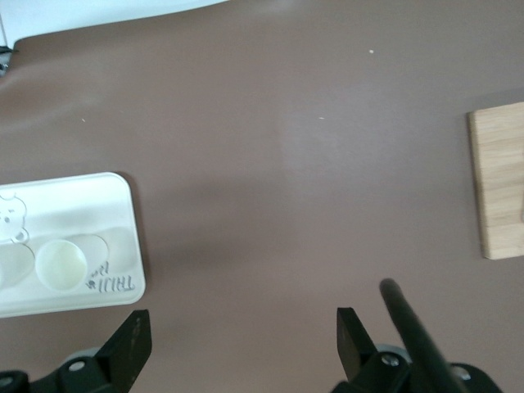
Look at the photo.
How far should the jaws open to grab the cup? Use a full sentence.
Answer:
The cup is approximately 71 millimetres in width.
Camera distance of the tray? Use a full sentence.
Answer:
In this image, the depth of the tray is roughly 520 millimetres.
